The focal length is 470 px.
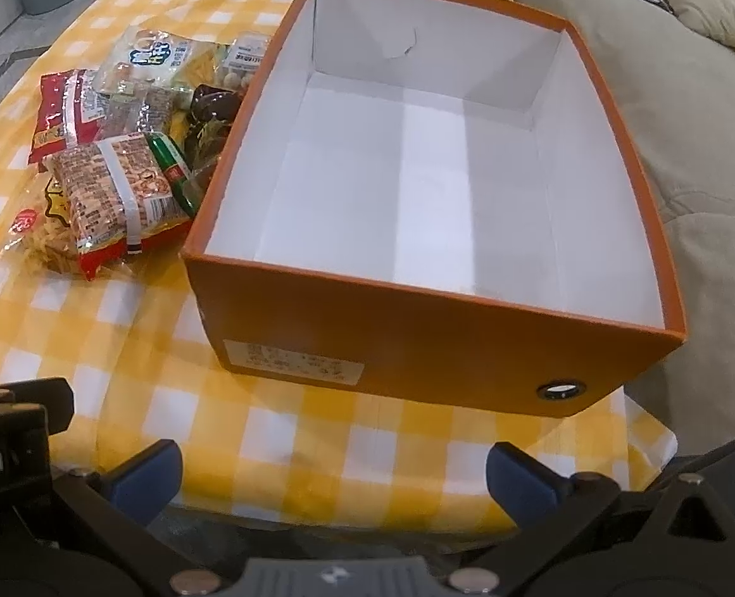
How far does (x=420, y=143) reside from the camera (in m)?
0.374

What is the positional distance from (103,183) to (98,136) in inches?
3.50

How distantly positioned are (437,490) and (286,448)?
0.282 ft

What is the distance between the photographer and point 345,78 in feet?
1.329

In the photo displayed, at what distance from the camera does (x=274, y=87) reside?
255 mm

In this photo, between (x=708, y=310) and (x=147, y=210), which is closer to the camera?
(x=147, y=210)

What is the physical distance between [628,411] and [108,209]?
37.0cm

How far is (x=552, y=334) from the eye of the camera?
0.181 metres

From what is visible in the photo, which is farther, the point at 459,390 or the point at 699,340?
the point at 699,340

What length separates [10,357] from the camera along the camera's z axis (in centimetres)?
24.2

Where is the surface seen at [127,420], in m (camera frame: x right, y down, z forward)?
(-0.136, 0.068, 0.239)

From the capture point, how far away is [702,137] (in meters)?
0.509

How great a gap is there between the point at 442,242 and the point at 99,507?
0.286 m

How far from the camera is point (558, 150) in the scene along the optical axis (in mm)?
348

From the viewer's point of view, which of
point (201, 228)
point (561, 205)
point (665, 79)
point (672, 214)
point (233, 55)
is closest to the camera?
point (201, 228)

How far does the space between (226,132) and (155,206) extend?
3.28 inches

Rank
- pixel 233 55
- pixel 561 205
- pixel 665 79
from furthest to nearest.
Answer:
pixel 665 79
pixel 233 55
pixel 561 205

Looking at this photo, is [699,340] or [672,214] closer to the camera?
[699,340]

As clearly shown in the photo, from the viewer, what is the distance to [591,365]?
0.662 feet

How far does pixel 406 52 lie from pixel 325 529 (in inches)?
14.73

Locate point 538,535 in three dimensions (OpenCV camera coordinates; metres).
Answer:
(0.029, 0.038, 0.067)

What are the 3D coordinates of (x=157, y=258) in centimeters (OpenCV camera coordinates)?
(-13.8, -2.8, 29.2)

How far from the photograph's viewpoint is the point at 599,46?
666mm
